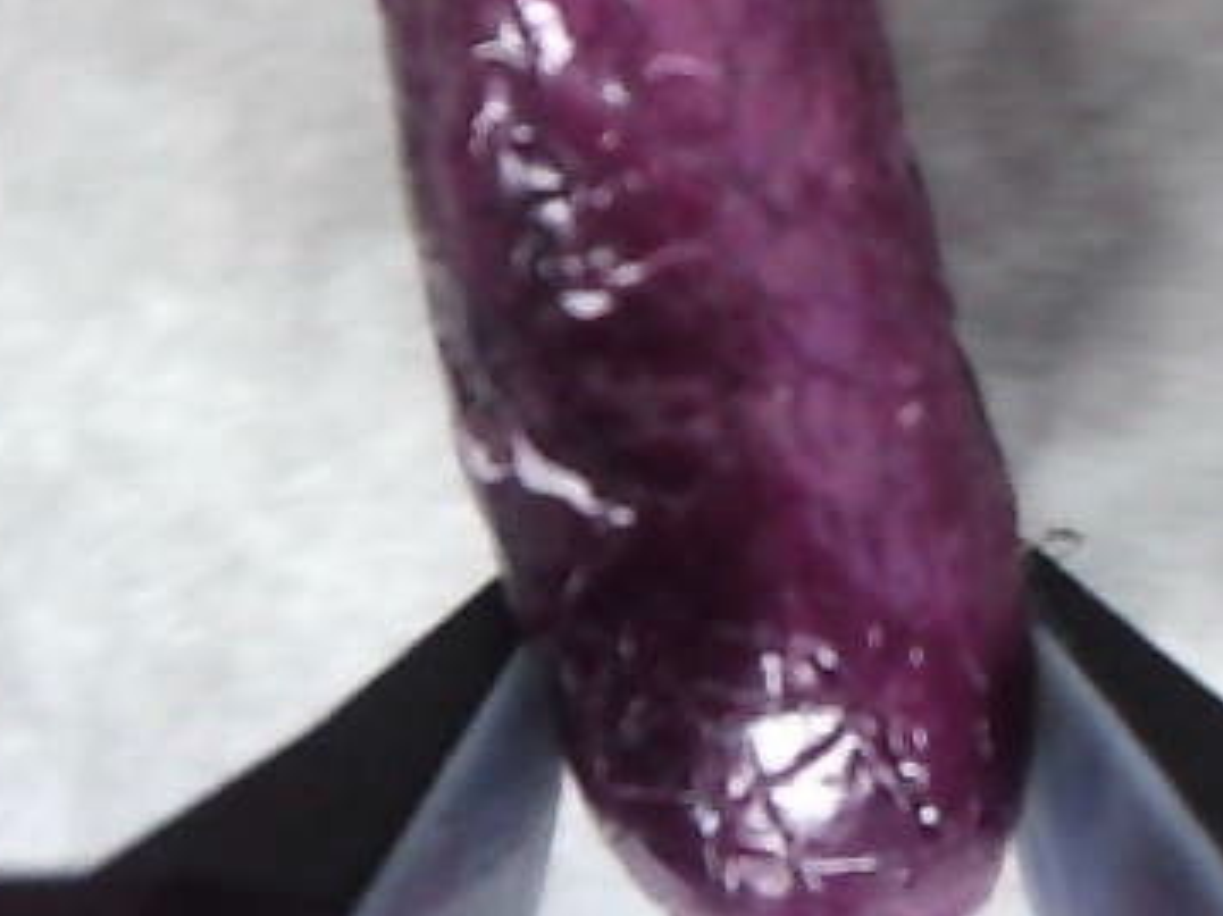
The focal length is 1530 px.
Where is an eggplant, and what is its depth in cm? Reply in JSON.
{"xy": [679, 226], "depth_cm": 9.1}
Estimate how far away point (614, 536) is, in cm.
9.5
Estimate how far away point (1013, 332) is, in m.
0.135
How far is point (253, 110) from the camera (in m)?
0.141
